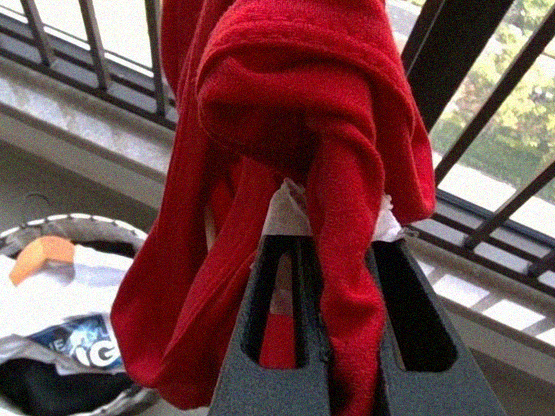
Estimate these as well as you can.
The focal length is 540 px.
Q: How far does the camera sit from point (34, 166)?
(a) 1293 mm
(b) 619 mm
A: (a) 1293 mm
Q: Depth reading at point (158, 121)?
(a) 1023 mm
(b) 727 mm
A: (a) 1023 mm
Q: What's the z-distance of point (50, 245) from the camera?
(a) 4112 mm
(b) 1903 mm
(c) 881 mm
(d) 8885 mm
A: (c) 881 mm
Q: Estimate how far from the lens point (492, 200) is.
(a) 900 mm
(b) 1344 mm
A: (a) 900 mm
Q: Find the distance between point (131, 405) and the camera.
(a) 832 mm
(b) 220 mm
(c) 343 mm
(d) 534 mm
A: (a) 832 mm
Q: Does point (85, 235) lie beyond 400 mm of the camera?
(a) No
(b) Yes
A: (b) Yes
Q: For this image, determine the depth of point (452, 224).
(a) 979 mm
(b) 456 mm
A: (a) 979 mm
